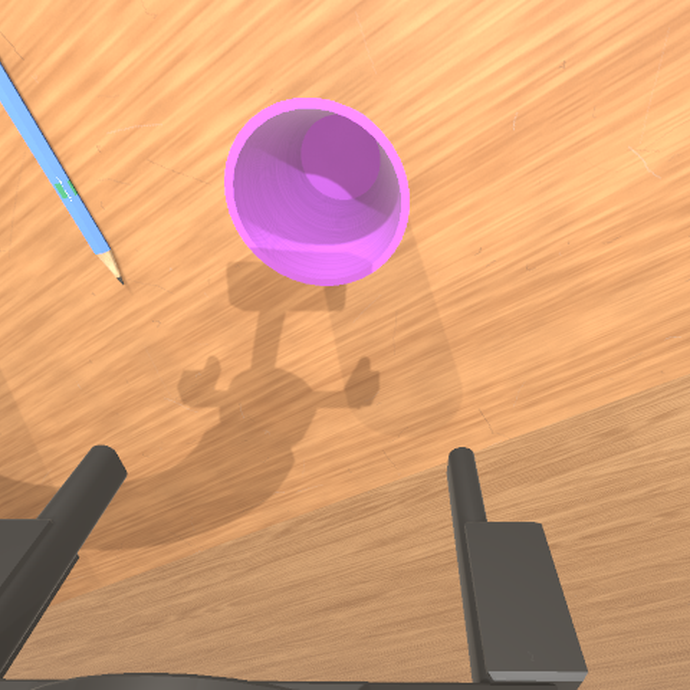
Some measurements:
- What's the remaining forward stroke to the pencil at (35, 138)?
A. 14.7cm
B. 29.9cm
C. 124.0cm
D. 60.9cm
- A. 14.7cm
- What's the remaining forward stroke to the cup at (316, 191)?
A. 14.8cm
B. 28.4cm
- A. 14.8cm
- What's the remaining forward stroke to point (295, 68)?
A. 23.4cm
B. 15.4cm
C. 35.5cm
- B. 15.4cm
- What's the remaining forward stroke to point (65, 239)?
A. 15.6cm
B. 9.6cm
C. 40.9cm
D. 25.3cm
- A. 15.6cm
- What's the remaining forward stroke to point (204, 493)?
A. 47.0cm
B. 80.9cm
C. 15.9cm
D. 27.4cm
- C. 15.9cm
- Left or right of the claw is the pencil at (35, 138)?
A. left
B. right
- A. left
